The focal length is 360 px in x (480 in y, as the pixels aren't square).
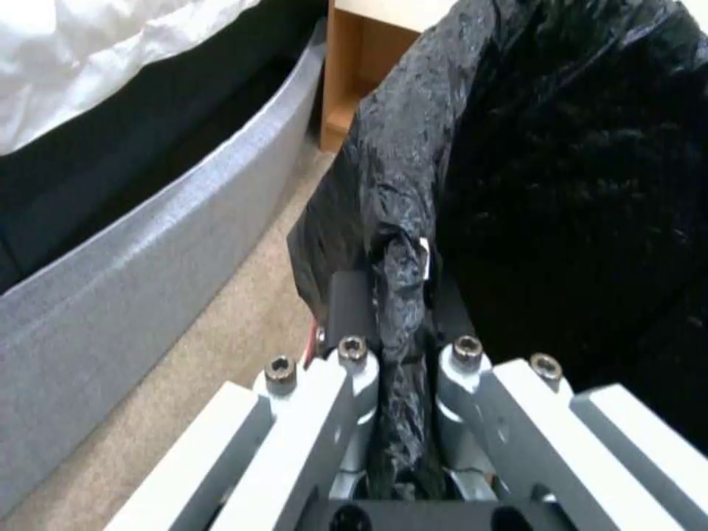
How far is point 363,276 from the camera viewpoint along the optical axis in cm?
11.9

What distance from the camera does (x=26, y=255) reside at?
0.318 meters

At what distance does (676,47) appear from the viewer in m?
0.148

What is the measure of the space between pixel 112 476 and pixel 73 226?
10.04 inches

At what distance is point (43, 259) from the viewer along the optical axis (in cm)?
33.5

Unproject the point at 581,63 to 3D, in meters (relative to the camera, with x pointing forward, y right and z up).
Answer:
(0.157, 0.098, 0.066)

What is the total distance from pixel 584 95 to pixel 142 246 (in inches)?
17.92

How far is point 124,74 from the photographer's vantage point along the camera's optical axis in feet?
1.175

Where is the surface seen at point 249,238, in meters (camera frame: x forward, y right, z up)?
(0.675, -0.196, 0.038)

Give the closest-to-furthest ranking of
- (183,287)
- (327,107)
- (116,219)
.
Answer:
(116,219) → (183,287) → (327,107)

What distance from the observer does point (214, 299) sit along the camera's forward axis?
631mm

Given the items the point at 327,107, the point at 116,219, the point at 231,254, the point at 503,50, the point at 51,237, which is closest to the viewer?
the point at 503,50

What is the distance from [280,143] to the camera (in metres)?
0.666

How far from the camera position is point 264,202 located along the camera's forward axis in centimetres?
68.0

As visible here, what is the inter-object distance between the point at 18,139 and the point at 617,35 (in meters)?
0.391

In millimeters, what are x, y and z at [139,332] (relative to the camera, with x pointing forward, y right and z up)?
(483, -289, -66)

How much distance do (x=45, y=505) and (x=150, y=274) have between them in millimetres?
232

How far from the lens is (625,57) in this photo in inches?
5.99

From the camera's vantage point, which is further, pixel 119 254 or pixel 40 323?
pixel 119 254

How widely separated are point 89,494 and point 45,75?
1.208 feet

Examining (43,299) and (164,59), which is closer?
(43,299)

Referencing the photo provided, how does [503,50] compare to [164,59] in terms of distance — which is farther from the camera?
[164,59]

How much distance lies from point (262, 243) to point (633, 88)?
2.136 ft
